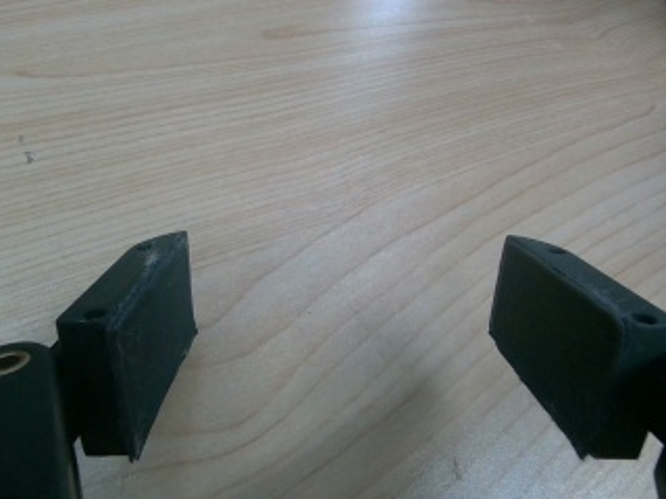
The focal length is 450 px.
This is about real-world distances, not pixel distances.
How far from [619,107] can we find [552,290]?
167 millimetres

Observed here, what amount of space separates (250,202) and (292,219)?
0.014 meters

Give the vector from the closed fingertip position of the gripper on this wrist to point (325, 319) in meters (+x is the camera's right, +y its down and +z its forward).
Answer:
(-0.004, 0.011, 0.006)

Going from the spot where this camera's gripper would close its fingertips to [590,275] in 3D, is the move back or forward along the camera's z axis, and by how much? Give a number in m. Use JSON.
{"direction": "back", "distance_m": 0.034}

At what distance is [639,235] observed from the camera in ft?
0.534

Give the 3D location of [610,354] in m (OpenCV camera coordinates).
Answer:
(0.041, 0.016, 0.070)

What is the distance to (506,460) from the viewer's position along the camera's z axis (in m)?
0.110

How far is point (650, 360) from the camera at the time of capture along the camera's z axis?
69 mm

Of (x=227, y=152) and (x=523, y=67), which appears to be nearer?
(x=227, y=152)

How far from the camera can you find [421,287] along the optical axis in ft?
0.432

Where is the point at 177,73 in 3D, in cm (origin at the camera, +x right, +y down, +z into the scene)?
(-5.6, -6.4, 16.0)

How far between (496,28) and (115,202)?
0.196 metres

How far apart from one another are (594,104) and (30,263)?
22.2cm

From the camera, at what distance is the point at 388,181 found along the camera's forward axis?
15.2 cm

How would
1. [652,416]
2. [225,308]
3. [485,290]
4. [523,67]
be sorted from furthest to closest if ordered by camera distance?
[523,67] > [485,290] > [225,308] > [652,416]

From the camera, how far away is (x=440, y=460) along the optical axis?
106mm

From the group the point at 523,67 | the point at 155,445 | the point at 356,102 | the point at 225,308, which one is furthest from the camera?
the point at 523,67

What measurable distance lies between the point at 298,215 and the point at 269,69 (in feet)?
0.229

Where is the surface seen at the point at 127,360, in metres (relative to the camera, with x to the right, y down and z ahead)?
(-0.030, 0.016, 0.064)

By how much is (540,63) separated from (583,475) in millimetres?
176

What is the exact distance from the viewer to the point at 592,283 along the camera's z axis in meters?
0.078

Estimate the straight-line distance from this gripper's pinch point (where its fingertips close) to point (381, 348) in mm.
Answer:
22

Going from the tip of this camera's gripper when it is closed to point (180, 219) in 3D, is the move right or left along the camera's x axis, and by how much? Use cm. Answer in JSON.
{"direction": "left", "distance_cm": 4.6}

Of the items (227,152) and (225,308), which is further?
(227,152)

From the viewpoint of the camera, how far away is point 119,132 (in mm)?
140

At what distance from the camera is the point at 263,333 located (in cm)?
11.4

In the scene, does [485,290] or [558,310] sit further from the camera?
[485,290]
